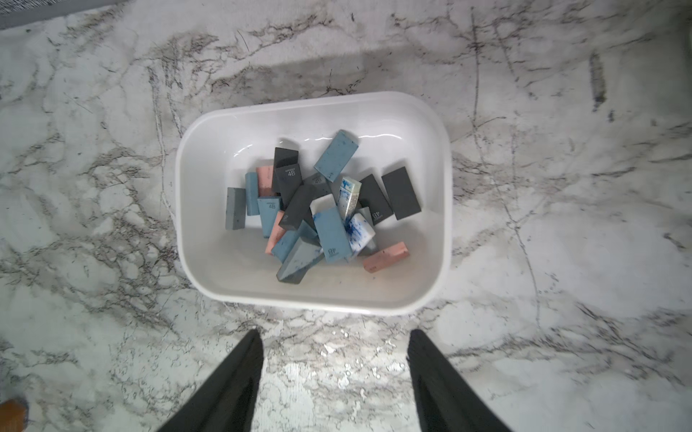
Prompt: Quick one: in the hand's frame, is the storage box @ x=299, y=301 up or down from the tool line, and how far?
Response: Down: 7.4 cm

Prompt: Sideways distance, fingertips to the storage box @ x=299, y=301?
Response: Left: 3.4 cm

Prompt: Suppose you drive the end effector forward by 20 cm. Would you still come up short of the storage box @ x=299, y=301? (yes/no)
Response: No

